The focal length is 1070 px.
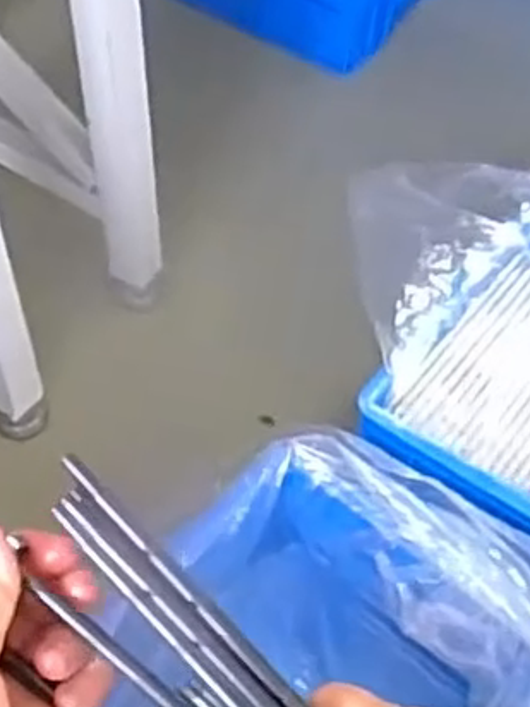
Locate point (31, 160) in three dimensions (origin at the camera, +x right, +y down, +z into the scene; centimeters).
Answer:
(-23.0, -18.6, 109.3)

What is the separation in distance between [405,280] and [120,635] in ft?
2.372

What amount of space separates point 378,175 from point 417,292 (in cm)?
18.3

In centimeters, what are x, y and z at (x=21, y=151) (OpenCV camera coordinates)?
(-23.9, -19.3, 109.0)

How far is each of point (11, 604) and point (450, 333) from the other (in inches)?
28.06

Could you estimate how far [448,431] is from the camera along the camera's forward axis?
0.960m

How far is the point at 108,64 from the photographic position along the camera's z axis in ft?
3.078

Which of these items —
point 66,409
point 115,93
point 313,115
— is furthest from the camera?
point 313,115

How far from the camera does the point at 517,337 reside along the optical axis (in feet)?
3.375

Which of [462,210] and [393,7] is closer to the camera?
[462,210]

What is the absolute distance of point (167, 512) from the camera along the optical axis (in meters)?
1.020

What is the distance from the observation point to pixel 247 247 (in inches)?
44.92

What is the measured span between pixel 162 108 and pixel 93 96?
8.38 inches

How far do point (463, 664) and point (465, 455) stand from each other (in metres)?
0.207

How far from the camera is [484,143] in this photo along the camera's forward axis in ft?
4.487

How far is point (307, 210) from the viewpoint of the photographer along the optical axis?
114.4 centimetres

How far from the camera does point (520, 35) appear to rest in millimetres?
1494

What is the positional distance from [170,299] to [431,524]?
409 mm

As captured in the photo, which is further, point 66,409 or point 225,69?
point 225,69

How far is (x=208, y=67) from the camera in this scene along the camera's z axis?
1180mm

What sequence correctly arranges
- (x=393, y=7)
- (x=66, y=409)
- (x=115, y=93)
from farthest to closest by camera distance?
1. (x=393, y=7)
2. (x=66, y=409)
3. (x=115, y=93)

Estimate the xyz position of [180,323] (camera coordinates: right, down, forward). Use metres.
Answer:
(-0.087, -0.029, 1.119)
